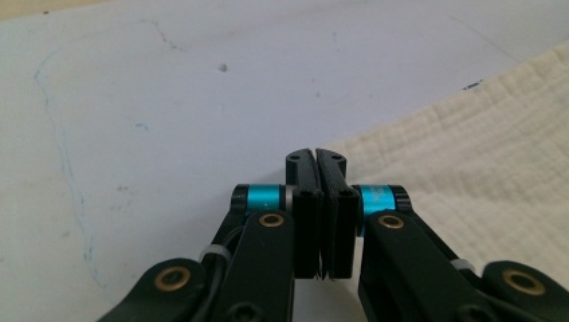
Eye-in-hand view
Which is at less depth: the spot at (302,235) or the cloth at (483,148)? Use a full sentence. Measured from the camera, the closer of the spot at (302,235) and the cloth at (483,148) is the spot at (302,235).
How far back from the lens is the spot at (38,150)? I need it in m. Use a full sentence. Relative to the camera, the spot at (38,150) sits at a depth of 0.135 m.
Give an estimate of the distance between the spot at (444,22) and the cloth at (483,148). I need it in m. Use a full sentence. The real-world distance between the spot at (444,22) and the cloth at (483,148) is approximately 0.126 m.
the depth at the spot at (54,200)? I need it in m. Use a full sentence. The z-distance from the camera to the spot at (54,200) is 0.123 m.
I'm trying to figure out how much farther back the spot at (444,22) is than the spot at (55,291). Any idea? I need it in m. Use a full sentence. The depth of the spot at (444,22) minus the depth of the spot at (55,291) comes out to 0.127 m.
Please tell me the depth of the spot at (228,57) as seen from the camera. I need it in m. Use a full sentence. The z-distance from the camera to the spot at (228,57) is 0.183 m.
